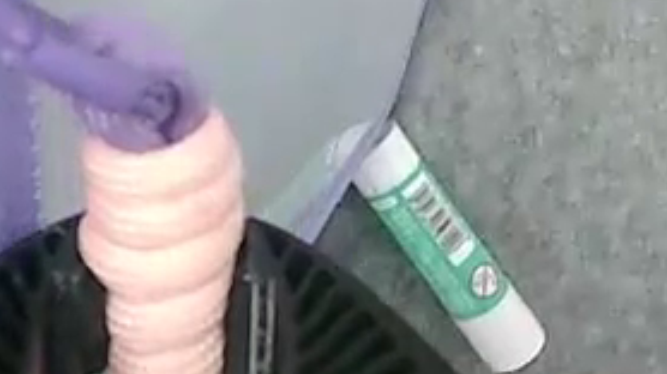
The pink coiled zipper charm near (159, 183) or the green label near (445, 248): which one is farther away from the camera? Reply in plain English.
Comparing the green label near (445, 248) and the pink coiled zipper charm near (159, 183), the more distant object is the green label.
What is the maximum extent of the green label near (445, 248)? Reply in plain English.
The longest measurement of the green label near (445, 248) is around 0.046 m.
Teleop here, how wide is the green label near (445, 248) so I can set the jaws? Reply in plain English.
The green label near (445, 248) is approximately 0.019 m in width.
